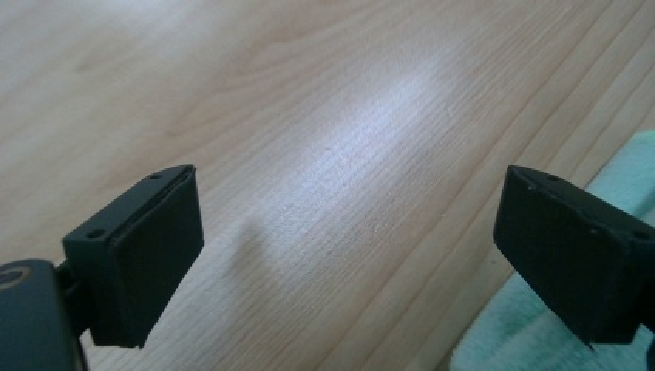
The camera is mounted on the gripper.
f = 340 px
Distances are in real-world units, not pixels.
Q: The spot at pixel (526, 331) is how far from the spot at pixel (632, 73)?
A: 12.9 centimetres
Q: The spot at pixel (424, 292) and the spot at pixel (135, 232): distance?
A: 9.6 centimetres
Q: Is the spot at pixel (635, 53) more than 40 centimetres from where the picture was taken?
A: no
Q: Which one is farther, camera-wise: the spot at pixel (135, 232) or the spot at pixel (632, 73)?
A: the spot at pixel (632, 73)
